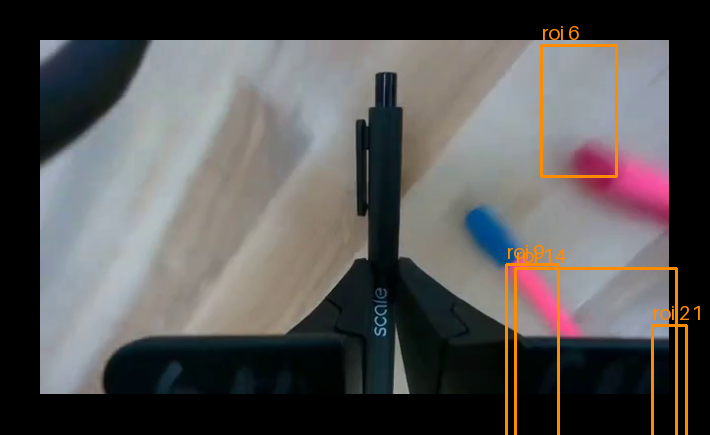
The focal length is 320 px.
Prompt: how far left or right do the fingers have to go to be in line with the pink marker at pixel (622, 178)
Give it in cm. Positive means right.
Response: +8.7

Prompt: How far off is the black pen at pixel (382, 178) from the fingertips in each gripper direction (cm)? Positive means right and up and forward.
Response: (-0.2, +3.5, -0.3)

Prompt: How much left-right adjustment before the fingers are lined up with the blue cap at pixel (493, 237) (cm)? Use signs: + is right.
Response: +4.4

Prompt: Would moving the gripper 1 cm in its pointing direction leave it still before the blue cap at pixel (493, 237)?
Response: yes

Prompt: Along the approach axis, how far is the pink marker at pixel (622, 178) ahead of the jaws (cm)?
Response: 1.8

